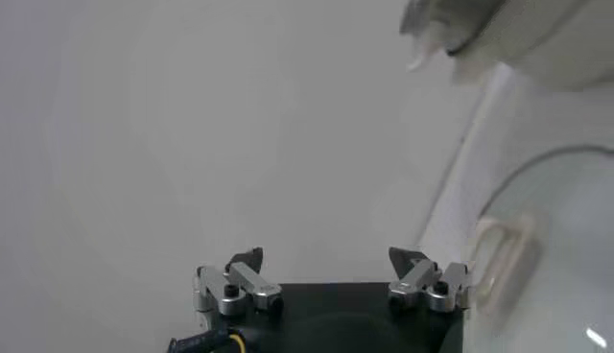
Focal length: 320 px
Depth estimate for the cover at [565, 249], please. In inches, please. Maybe 11.7 inches.
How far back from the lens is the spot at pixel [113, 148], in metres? Depth: 0.721 metres.
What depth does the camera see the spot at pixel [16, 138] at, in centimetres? Looks like 70.9 centimetres.
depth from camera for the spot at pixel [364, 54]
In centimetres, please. 65.6 centimetres, roughly.
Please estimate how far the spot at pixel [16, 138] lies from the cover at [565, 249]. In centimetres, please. approx 101.2 centimetres
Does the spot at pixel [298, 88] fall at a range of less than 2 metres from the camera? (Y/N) Y
